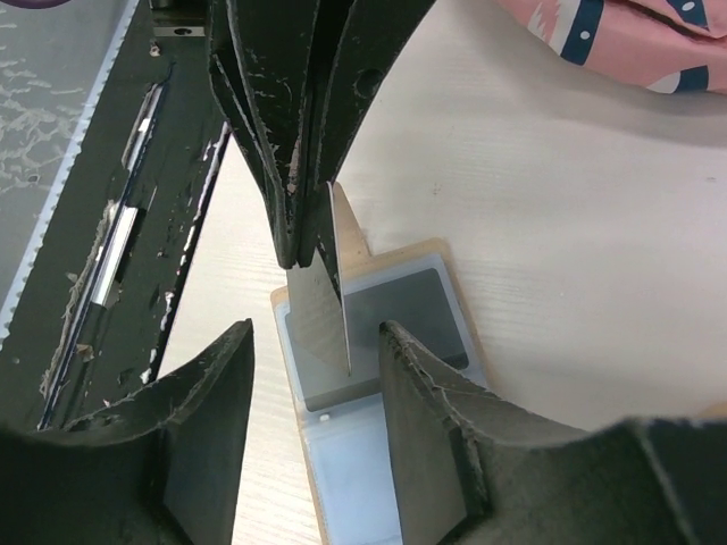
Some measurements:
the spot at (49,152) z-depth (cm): 35.0
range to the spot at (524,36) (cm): 31.6
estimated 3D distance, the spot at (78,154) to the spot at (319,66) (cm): 29.6
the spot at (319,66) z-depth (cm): 12.7
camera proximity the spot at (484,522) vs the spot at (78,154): spot at (484,522)
